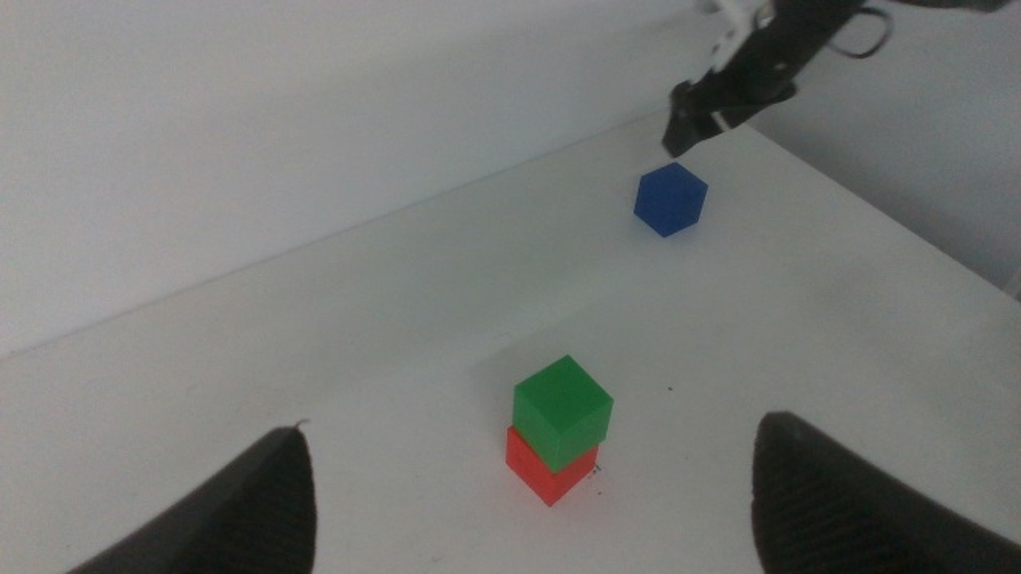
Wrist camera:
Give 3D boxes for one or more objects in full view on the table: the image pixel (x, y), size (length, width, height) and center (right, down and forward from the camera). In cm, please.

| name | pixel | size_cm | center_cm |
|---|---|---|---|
| red cube | [522, 459] | [6.7, 3.7, 4.4] | [3.0, 13.9, 54.1] |

